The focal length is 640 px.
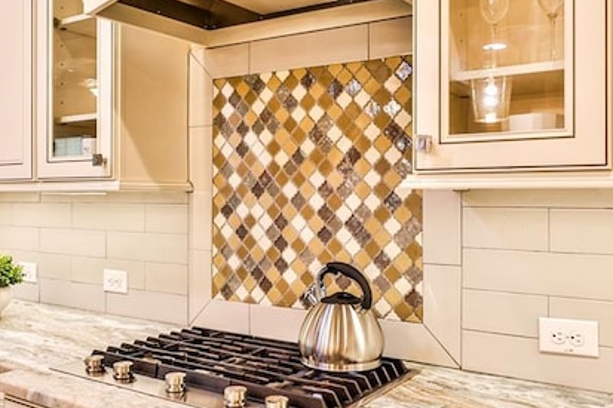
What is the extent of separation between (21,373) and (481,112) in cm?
125

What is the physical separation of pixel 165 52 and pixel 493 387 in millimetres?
1395

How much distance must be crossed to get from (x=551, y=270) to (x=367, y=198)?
51 cm

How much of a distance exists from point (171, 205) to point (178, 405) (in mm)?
954

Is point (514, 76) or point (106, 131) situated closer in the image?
point (514, 76)

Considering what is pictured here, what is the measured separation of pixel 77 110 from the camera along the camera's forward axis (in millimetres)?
2026

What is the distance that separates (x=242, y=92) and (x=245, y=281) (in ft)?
1.95

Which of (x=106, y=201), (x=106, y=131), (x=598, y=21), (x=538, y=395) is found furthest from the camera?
(x=106, y=201)

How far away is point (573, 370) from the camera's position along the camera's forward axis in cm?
150

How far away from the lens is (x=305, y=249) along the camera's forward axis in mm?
1889

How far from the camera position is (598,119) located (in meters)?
1.20

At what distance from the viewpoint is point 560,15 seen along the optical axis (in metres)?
1.27

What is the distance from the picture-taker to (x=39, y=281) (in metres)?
2.57

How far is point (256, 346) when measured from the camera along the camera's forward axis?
179cm

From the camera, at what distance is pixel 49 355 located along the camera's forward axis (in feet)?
5.70

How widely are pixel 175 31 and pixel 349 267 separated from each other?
3.07 ft

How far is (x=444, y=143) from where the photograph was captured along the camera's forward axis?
4.45 feet

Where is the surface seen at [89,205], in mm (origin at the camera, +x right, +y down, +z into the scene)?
(-827, 6, 2390)

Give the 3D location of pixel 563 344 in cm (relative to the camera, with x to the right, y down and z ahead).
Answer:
(59, 33, 151)

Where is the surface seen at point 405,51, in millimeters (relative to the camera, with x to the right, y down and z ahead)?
(262, -406, 1714)

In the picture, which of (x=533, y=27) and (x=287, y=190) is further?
(x=287, y=190)

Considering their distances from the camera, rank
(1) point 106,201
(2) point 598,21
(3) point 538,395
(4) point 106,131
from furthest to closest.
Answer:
(1) point 106,201 > (4) point 106,131 > (3) point 538,395 > (2) point 598,21

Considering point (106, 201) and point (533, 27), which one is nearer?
point (533, 27)
